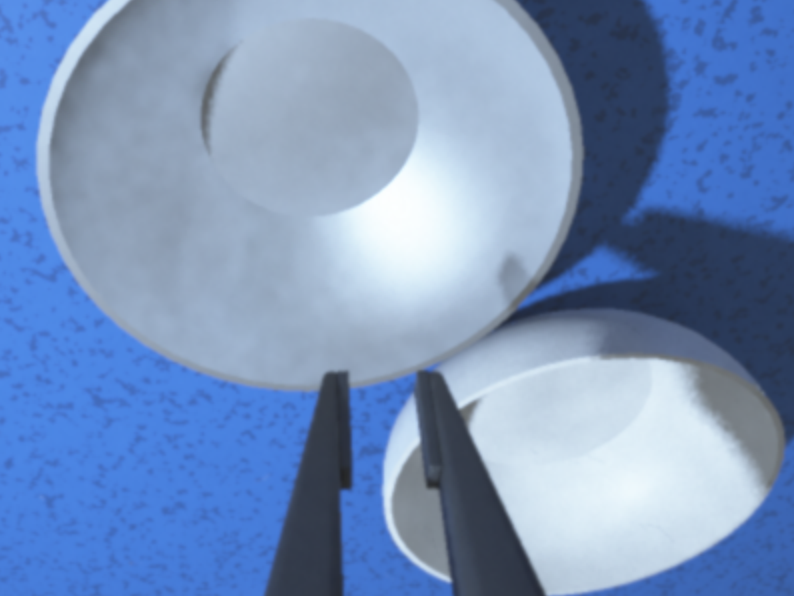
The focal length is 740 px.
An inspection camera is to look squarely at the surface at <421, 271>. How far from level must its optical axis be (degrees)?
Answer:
38
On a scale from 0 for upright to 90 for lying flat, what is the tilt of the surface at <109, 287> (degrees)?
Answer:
16
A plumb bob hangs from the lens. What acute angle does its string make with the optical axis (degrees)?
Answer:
41
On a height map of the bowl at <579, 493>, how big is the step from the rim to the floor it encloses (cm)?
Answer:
3.4
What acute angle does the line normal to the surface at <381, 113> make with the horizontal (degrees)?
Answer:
90
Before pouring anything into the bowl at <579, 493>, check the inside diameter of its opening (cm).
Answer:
10.3
